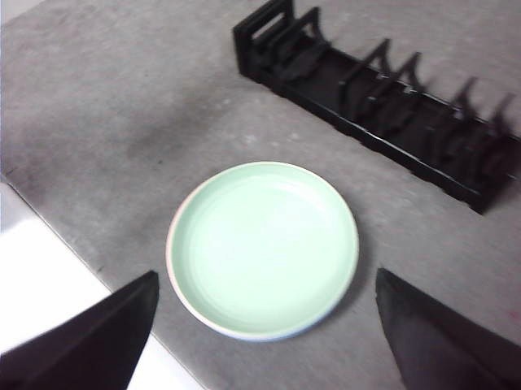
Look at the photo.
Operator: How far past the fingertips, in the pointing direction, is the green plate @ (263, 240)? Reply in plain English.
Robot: 27.3 centimeters.
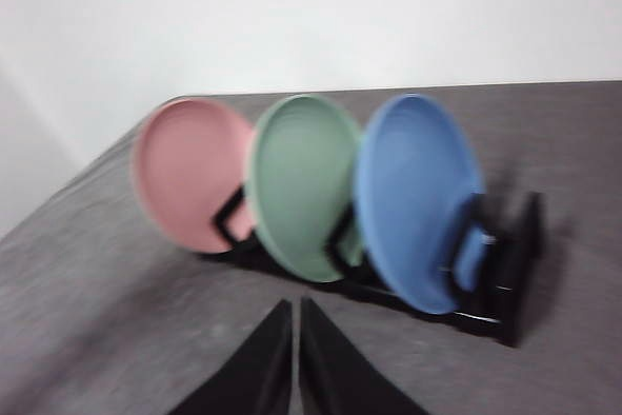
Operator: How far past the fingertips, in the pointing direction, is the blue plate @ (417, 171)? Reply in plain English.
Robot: 33.3 centimeters.
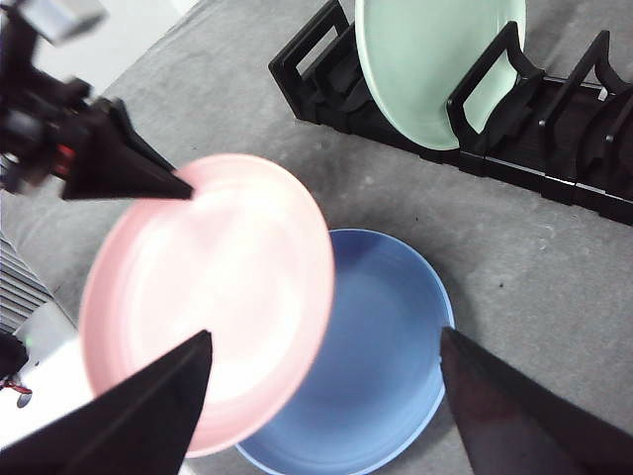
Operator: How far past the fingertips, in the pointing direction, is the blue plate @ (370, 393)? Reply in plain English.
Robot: 15.8 centimeters.
